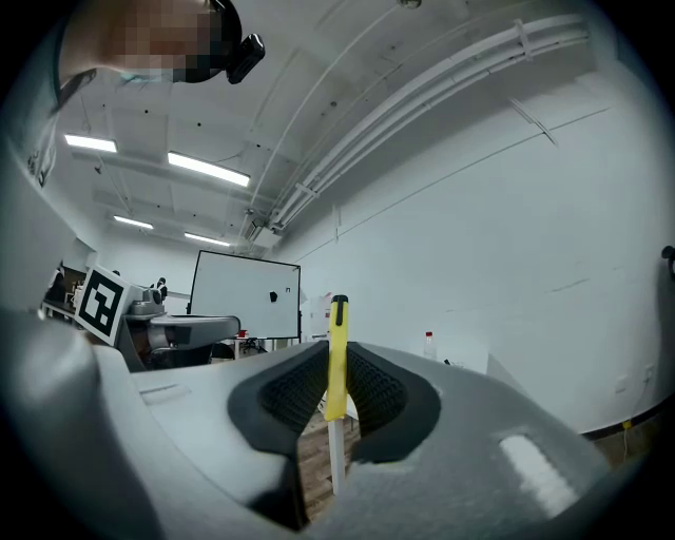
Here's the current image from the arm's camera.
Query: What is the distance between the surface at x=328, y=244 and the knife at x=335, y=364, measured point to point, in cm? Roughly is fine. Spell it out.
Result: two hundred twenty-one centimetres
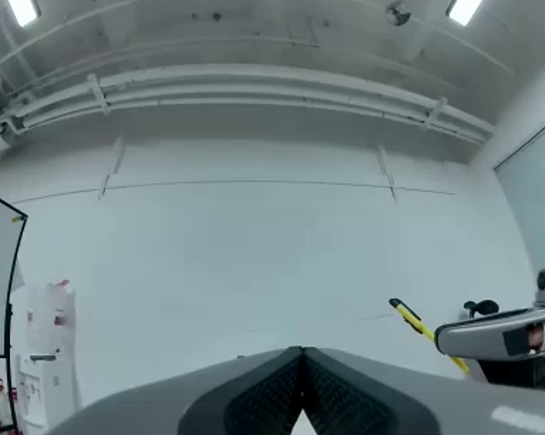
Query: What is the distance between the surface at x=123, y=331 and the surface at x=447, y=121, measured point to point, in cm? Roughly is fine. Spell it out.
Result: three hundred twenty-one centimetres
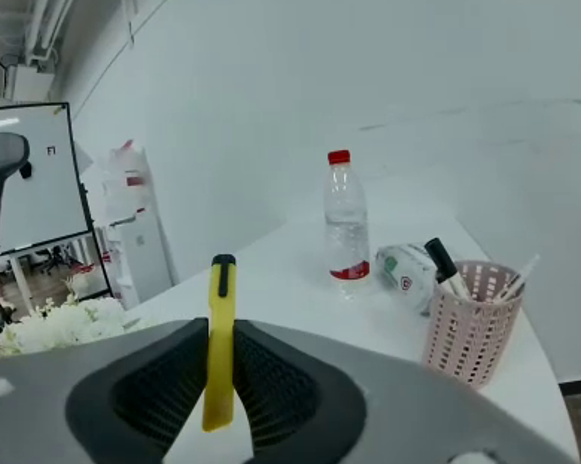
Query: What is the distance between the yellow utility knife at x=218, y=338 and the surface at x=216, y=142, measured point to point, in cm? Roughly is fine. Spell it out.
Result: ninety-nine centimetres
